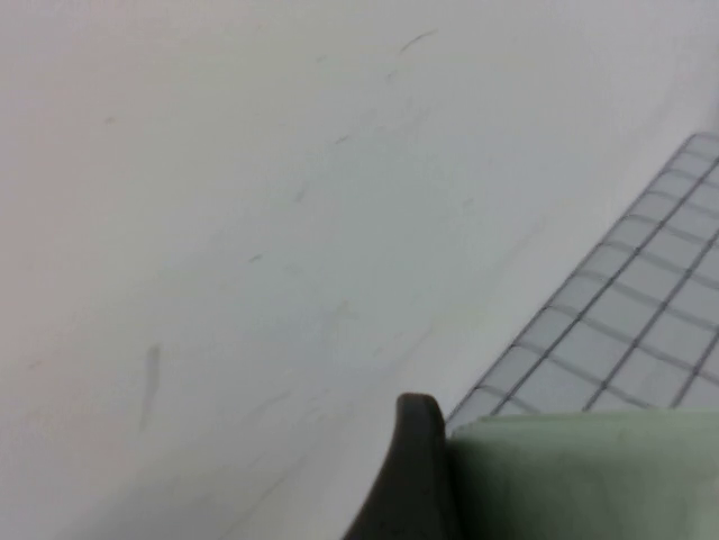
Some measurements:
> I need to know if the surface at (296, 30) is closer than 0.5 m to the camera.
Yes.
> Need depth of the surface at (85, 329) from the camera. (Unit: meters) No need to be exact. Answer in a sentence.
In this image, the depth of the surface at (85, 329) is roughly 0.18 m.
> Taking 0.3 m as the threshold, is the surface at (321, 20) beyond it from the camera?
No.
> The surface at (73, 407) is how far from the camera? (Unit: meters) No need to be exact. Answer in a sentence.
The camera sees the surface at (73, 407) at a depth of 0.19 m.
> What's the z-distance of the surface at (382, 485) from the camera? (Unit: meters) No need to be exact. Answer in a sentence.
The range from the camera to the surface at (382, 485) is 0.09 m.
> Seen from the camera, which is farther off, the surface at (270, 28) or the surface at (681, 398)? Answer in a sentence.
Depth comparison of the surface at (270, 28) and the surface at (681, 398): the farther is the surface at (681, 398).
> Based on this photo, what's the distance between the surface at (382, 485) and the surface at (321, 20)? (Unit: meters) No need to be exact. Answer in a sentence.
The direct distance between the surface at (382, 485) and the surface at (321, 20) works out to 0.16 m.
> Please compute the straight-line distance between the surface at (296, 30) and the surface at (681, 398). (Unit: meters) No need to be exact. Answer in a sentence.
The direct distance between the surface at (296, 30) and the surface at (681, 398) works out to 0.37 m.
